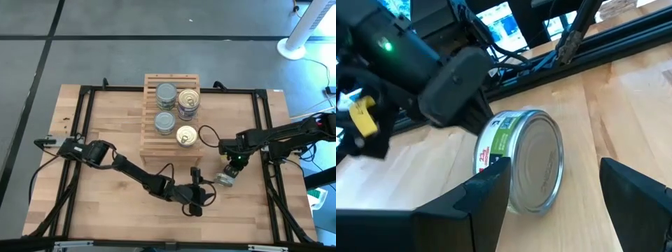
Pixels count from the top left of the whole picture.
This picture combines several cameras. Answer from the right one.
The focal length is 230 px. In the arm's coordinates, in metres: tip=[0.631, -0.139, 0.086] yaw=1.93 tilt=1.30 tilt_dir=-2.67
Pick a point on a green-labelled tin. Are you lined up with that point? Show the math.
Green-labelled tin: at (523, 168)
Where the gripper would land, going straight down: (599, 247)
Error right in the picture ≈ -0.031 m
Error up in the picture ≈ 0.033 m
Picture right, in the arm's axes = (cos(yaw), sin(yaw)) = (cos(1.93), sin(1.93)) = (-0.352, 0.936)
Picture up, in the arm's axes = (-sin(yaw), cos(yaw)) = (-0.936, -0.352)
Move = error right × picture right + error up × picture up = -0.031 × (-0.352, 0.936) + 0.033 × (-0.936, -0.352) = (-0.020, -0.041) m
Target = tip + move = (0.631, -0.139) + (-0.020, -0.041) = (0.611, -0.180) m
Distance to move = √((-0.020)² + (-0.041)²) = 0.046 m
Lined up (within 0.02 m)? 0.046 ≥ 0.02, so no
